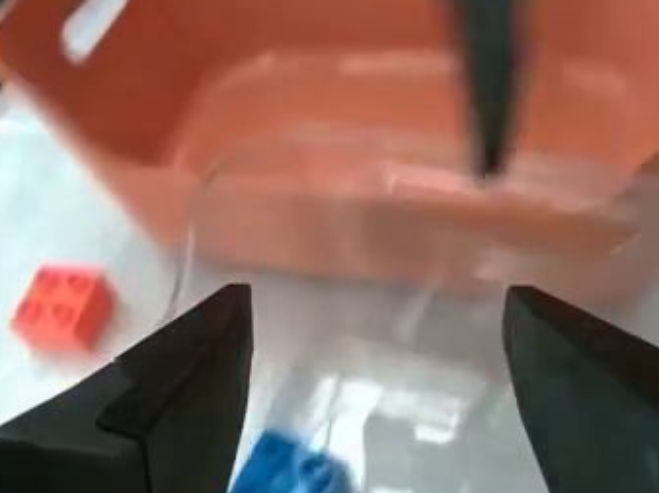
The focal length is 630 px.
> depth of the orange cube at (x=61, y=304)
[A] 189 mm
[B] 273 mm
[B]
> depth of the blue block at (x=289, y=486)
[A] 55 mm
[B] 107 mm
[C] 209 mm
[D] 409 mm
[C]
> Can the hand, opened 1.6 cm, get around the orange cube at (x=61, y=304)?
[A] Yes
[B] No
[B]
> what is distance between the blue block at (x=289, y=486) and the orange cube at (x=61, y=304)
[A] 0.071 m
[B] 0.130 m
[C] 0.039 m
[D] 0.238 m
[B]
